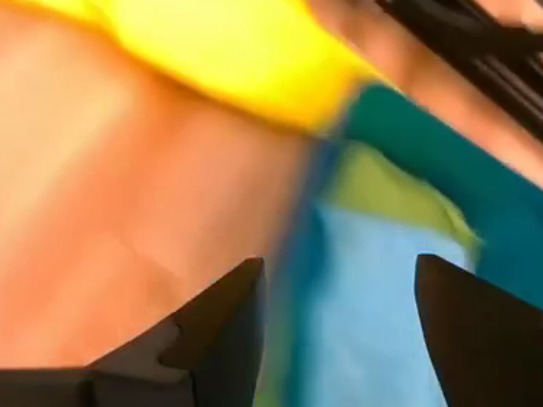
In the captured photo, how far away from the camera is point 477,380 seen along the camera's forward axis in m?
0.076

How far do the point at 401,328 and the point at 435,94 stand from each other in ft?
0.695

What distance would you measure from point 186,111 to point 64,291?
0.128 meters

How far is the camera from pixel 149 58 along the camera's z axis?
0.925 ft

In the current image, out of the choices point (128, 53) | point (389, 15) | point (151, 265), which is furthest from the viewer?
point (389, 15)

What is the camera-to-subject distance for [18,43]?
269 mm

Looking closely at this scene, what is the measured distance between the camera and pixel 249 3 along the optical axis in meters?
0.312

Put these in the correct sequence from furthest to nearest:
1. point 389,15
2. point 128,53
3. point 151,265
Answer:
point 389,15, point 128,53, point 151,265

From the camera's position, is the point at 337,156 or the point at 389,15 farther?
the point at 389,15

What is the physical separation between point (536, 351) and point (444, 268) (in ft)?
0.114

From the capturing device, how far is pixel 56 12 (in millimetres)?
280

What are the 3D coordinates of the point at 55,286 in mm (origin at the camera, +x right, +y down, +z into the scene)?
(-108, 42, 239)

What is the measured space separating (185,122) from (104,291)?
112 mm

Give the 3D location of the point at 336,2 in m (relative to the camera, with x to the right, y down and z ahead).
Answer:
(0.054, -0.167, 0.380)

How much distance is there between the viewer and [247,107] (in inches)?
12.02

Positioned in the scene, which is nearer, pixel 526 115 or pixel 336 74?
pixel 336 74

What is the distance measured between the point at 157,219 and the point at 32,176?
0.223 ft

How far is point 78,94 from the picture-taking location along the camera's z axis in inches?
10.77

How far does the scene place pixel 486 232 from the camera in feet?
1.157

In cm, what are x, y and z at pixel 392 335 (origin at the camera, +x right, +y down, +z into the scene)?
(7.4, 8.1, 28.2)

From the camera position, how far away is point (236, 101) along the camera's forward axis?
0.300 meters

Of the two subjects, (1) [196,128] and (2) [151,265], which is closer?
(2) [151,265]

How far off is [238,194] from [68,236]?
3.91 inches
